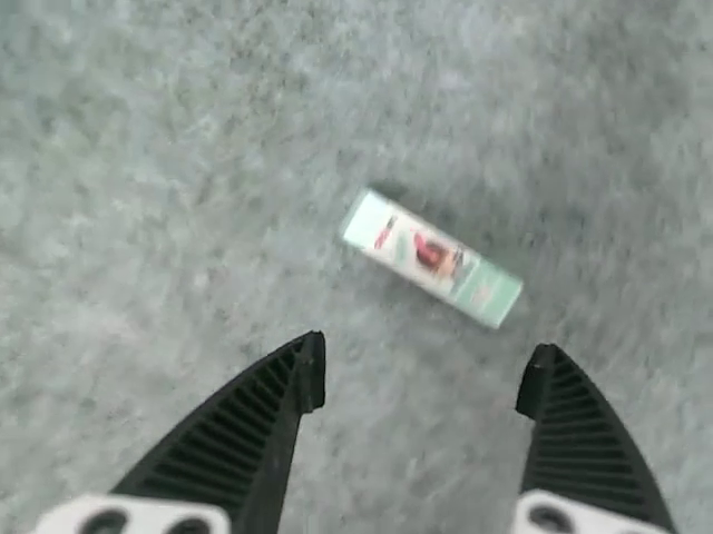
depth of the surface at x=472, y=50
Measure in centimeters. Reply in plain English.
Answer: Measured from the camera, the surface at x=472, y=50 is 16.9 cm away.
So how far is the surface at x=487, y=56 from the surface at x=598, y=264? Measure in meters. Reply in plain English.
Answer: The straight-line distance between the surface at x=487, y=56 and the surface at x=598, y=264 is 0.085 m.
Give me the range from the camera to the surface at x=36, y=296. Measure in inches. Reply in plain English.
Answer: The depth of the surface at x=36, y=296 is 6.5 in.
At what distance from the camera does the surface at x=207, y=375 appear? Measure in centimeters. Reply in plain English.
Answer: The surface at x=207, y=375 appears at a camera distance of 17.5 cm.
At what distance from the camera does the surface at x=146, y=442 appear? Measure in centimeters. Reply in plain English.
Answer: The distance between the lens and the surface at x=146, y=442 is 17.6 cm.
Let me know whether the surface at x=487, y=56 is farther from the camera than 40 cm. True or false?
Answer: False.
